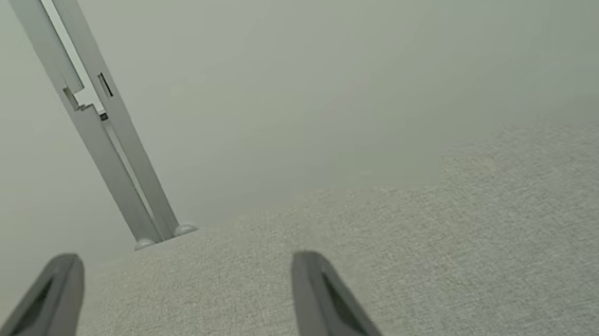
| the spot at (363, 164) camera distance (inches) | 32 |
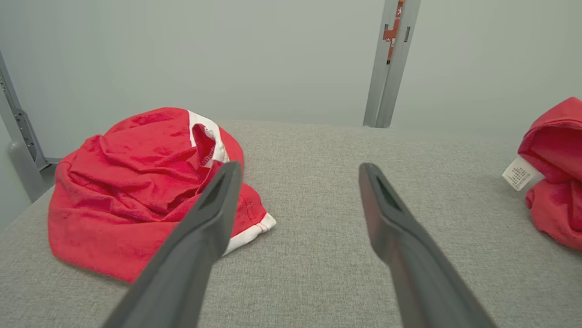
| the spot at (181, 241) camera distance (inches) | 3 |
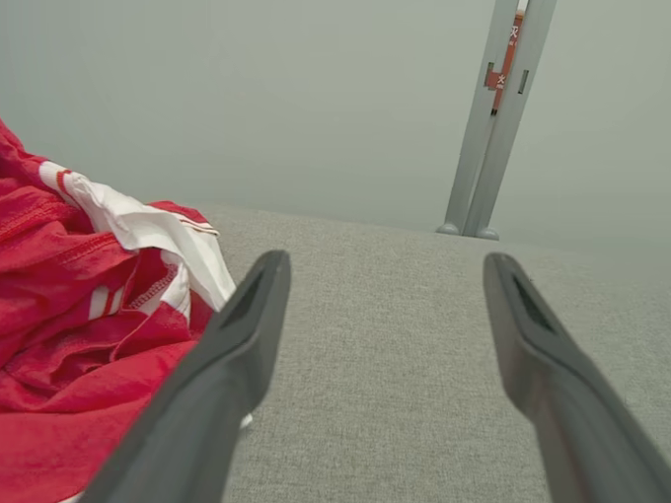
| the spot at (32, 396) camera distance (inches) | 9 |
